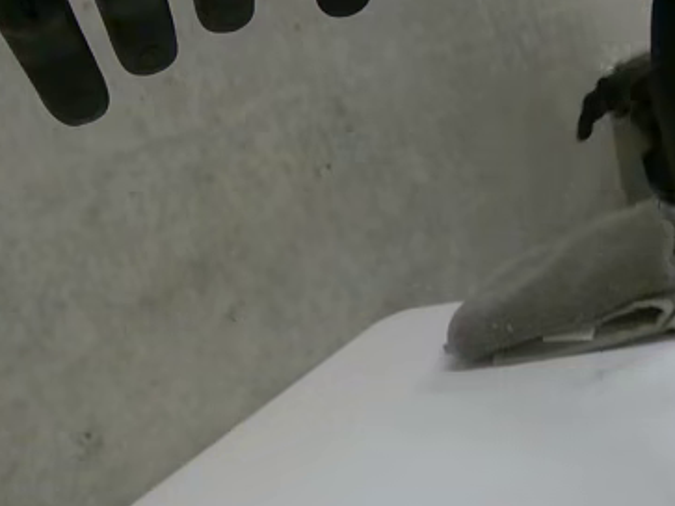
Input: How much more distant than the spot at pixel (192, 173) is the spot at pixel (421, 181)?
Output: 0.30 meters
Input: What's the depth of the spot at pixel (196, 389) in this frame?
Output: 0.75 meters
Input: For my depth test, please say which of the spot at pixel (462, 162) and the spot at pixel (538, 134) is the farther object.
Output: The spot at pixel (538, 134)
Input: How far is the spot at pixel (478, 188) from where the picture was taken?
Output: 1.20 meters
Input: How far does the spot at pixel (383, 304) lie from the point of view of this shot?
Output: 0.98 meters
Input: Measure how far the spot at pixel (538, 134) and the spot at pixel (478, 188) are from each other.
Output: 0.26 meters
